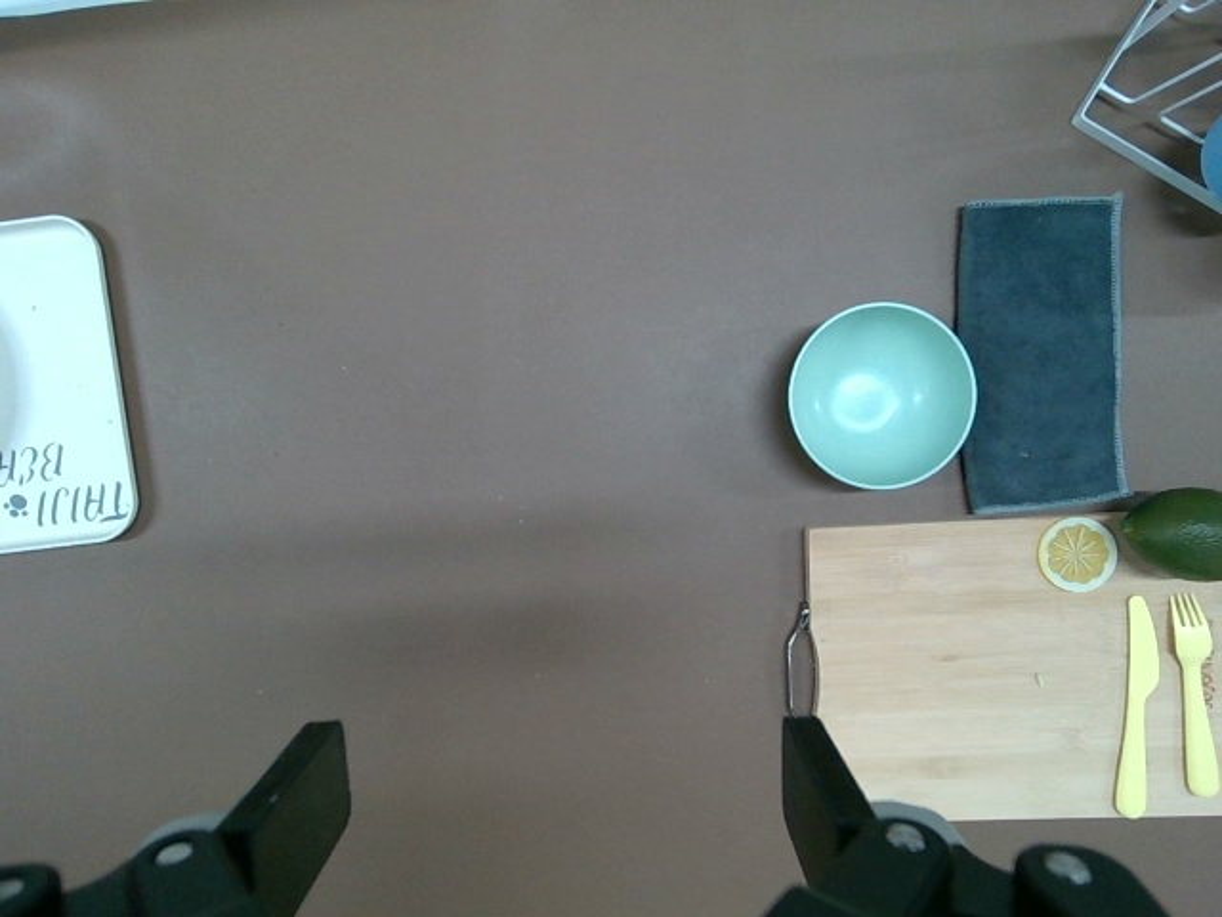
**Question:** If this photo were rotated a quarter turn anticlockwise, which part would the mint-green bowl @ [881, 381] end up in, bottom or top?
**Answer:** top

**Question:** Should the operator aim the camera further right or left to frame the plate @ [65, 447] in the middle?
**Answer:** left

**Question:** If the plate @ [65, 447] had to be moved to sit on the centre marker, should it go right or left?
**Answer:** right

